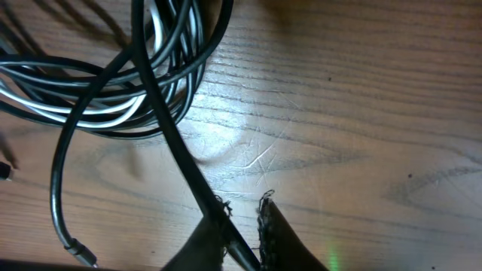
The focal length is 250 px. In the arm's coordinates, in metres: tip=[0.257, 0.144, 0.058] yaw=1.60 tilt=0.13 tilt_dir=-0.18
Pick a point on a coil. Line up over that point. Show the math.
Coil: at (75, 113)
Where the gripper would land: (242, 129)
Error right in the picture ≈ -0.086 m
Error up in the picture ≈ 0.023 m
Picture right, in the arm's axes = (cos(yaw), sin(yaw)) = (cos(1.60), sin(1.60)) = (-0.029, 1.000)
Picture up, in the arm's axes = (-sin(yaw), cos(yaw)) = (-1.000, -0.029)
Move = error right × picture right + error up × picture up = -0.086 × (-0.029, 1.000) + 0.023 × (-1.000, -0.029) = (-0.021, -0.087) m
Goal = tip + move = (0.257, 0.144) + (-0.021, -0.087) = (0.236, 0.057) m
Distance to move = √((-0.021)² + (-0.087)²) = 0.089 m
Already lined up (within 0.02 m)? 0.089 ≥ 0.02, so no
